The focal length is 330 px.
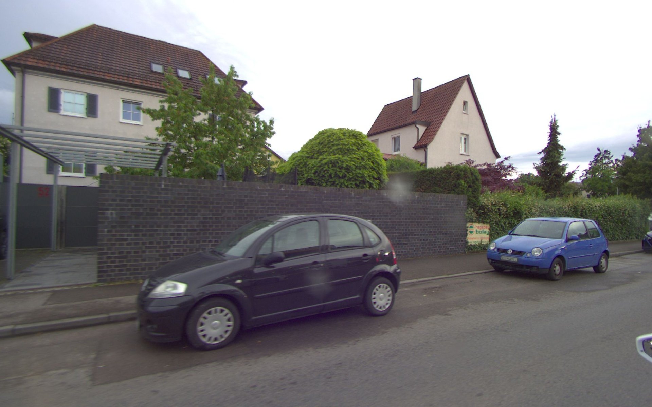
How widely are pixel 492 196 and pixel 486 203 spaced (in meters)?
0.39

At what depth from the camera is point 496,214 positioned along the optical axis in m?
12.4

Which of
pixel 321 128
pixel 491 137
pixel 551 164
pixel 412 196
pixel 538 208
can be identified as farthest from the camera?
pixel 491 137

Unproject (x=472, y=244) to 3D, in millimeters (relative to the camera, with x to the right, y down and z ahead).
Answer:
(5114, 1317, 11845)

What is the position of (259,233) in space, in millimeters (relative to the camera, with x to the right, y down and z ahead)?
(-864, 333, 4217)

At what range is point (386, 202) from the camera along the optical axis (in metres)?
9.71

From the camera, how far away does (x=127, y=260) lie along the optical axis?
6.45 meters

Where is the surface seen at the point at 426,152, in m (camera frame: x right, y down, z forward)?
(6.44, -3.40, 22.05)

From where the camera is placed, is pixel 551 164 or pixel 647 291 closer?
pixel 647 291

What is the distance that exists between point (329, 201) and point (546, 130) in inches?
647

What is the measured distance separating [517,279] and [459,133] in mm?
18366

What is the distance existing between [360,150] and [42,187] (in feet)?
31.8

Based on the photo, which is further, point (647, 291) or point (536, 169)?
point (536, 169)

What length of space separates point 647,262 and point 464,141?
15.2 m

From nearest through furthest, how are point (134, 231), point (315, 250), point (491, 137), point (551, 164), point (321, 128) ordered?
point (315, 250) < point (134, 231) < point (321, 128) < point (551, 164) < point (491, 137)

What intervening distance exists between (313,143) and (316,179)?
1248 mm

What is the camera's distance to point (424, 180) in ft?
41.7

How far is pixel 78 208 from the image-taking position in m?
10.5

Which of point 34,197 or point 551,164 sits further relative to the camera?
point 551,164

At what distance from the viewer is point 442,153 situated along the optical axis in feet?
74.9

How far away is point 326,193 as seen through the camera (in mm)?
8661

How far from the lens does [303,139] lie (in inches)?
447

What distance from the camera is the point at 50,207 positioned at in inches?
380
